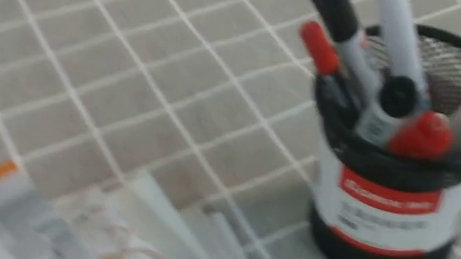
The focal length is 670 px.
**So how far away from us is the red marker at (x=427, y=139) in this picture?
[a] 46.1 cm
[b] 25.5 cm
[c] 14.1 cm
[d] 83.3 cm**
b

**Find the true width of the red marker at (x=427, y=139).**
2.1 cm

